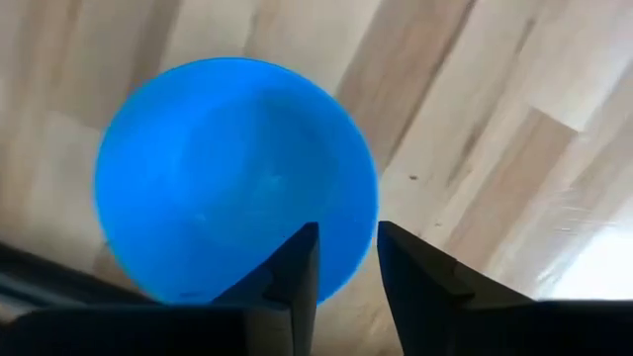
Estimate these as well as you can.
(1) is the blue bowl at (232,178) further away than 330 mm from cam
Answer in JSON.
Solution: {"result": false}
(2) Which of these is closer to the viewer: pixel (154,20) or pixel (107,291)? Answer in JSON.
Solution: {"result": "pixel (154,20)"}
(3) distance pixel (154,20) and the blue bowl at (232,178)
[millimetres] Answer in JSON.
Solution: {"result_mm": 96}
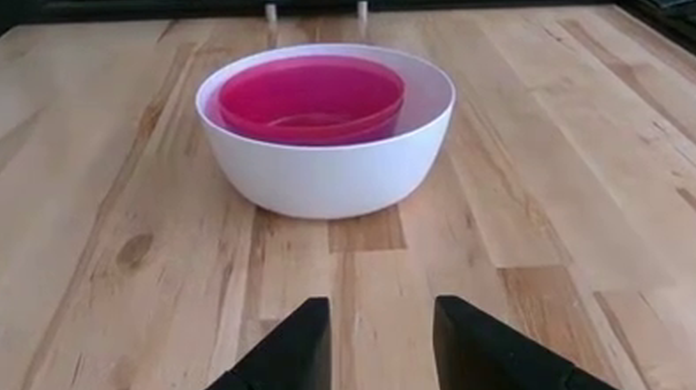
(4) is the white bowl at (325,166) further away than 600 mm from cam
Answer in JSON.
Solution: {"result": false}
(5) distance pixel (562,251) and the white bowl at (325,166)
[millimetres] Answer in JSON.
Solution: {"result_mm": 141}
